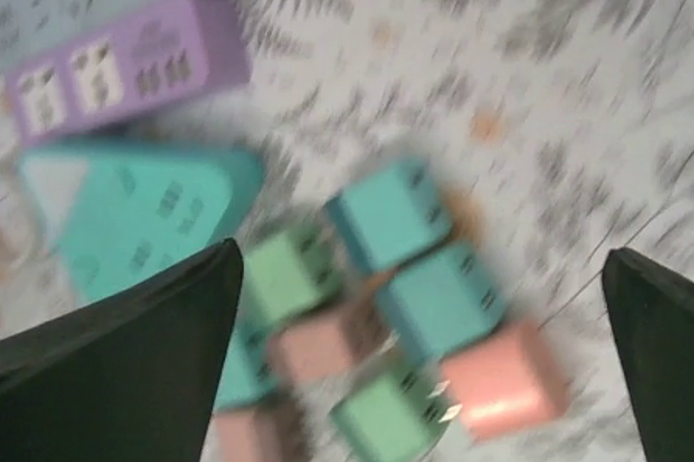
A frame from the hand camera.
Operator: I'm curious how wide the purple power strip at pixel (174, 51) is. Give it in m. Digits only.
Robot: 0.048
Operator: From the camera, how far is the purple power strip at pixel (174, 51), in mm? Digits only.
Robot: 302
